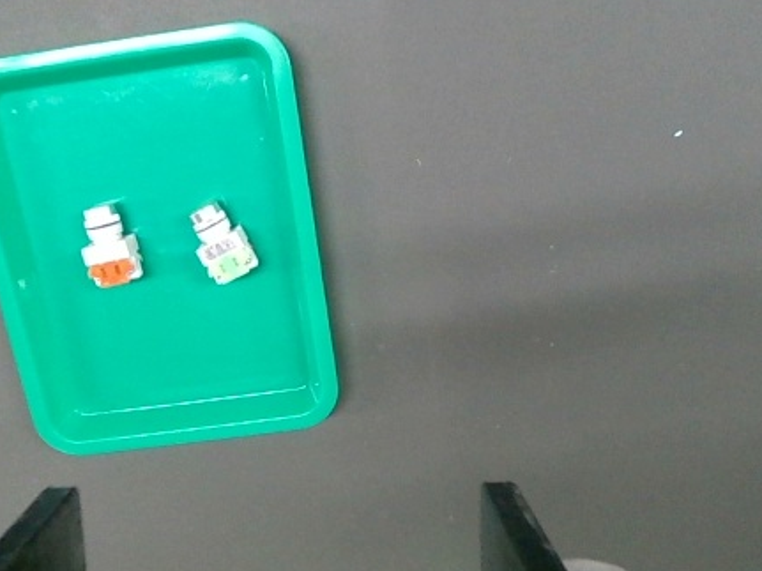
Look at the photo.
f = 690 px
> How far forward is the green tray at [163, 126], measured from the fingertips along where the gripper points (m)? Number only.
0.396
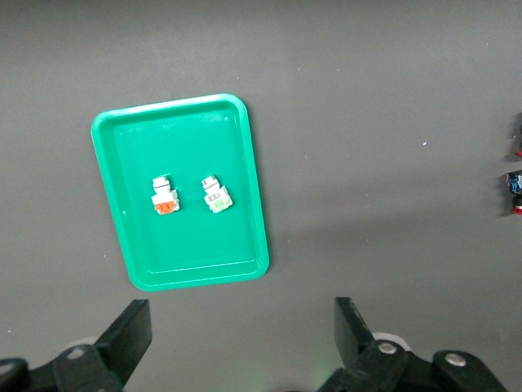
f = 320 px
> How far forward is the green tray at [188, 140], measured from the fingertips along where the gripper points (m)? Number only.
0.401
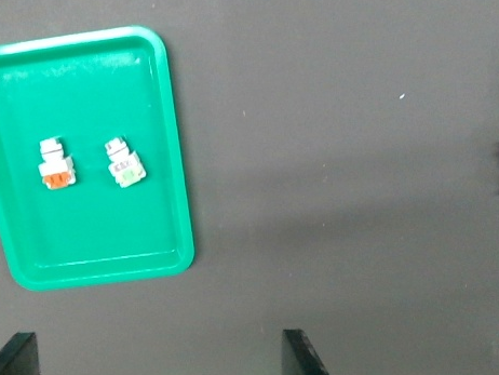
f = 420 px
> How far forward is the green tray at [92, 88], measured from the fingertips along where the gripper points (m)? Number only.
0.398
